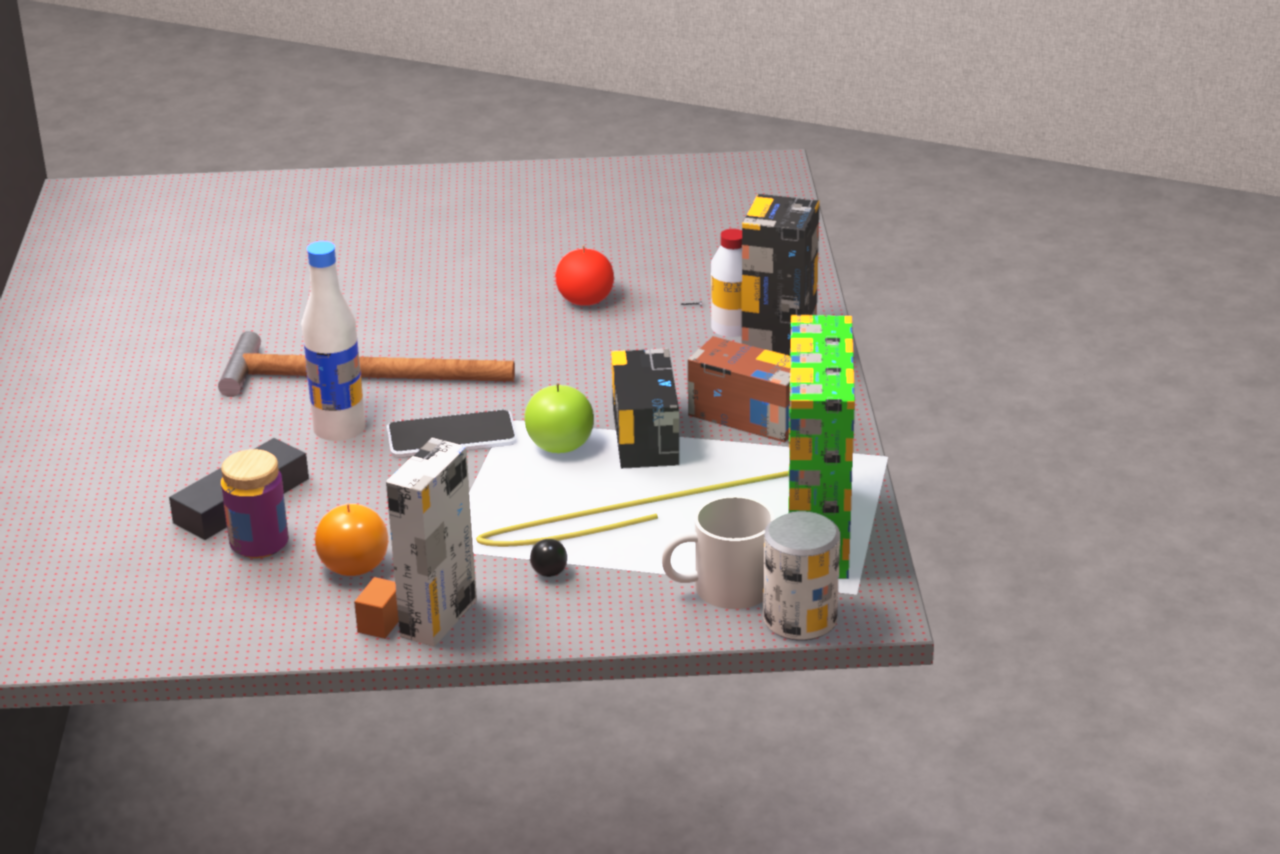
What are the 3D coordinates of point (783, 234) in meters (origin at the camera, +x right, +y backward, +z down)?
(0.163, -2.657, -0.219)

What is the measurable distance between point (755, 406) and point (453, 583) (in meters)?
0.468

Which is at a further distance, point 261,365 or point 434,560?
point 261,365

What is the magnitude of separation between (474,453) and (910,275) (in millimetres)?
1808

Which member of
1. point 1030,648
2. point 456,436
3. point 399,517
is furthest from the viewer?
point 1030,648

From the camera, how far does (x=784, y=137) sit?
4.781m

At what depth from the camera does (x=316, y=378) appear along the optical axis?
261.2cm

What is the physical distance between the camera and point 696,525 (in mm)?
2344

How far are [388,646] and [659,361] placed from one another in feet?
1.660

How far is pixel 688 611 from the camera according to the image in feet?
7.752

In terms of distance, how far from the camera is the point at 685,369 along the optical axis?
2.770 metres

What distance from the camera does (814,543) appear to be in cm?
226.8

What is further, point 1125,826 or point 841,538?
point 1125,826

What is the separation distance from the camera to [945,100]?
4.691 m

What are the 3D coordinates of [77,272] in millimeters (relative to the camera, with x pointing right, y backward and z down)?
(-724, -3007, -199)

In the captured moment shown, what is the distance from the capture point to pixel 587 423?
101.95 inches

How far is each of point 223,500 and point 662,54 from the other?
2.649 meters
